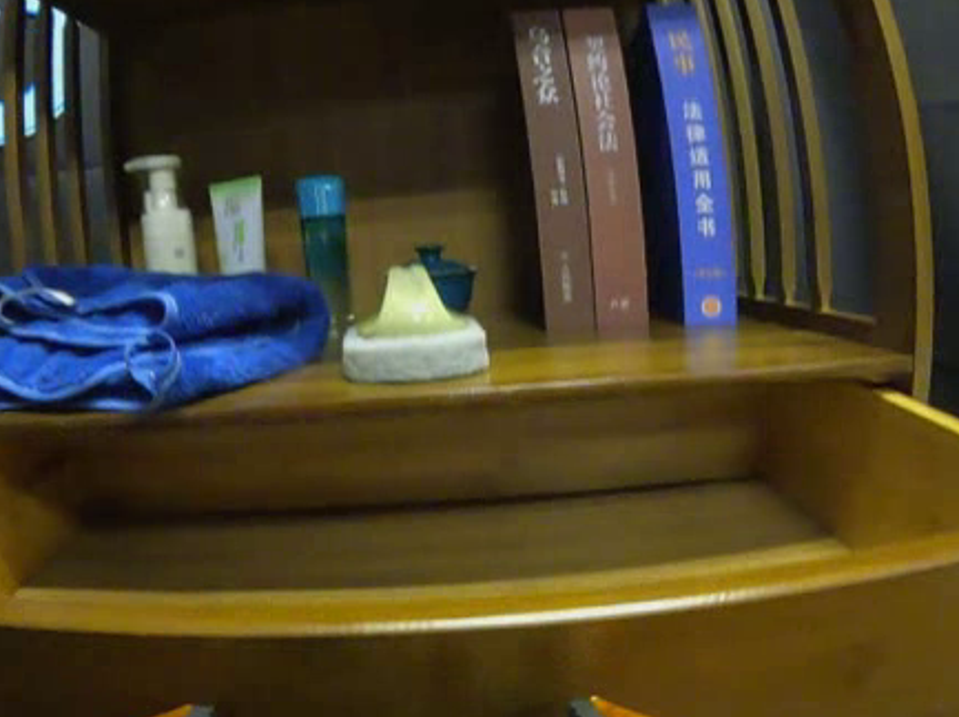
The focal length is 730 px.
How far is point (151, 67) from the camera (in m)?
0.603
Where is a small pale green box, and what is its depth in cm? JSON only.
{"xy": [238, 224], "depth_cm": 55.6}
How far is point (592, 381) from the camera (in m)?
0.318
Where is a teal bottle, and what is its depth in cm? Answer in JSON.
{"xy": [324, 244], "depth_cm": 55.8}
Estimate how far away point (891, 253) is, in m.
0.296
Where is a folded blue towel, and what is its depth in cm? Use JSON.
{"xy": [131, 339], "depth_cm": 34.6}
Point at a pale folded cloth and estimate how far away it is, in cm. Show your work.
Pixel: (415, 335)
Edges: (349, 328), (473, 317)
Span in the image = √((473 − 349)² + (328 − 317)²) = 124 px
Physical span ≈ 6.3 cm
Distance from the camera = focal length × physical span ÷ span in the image = 730 × 6.3 ÷ 124 = 37.1 cm
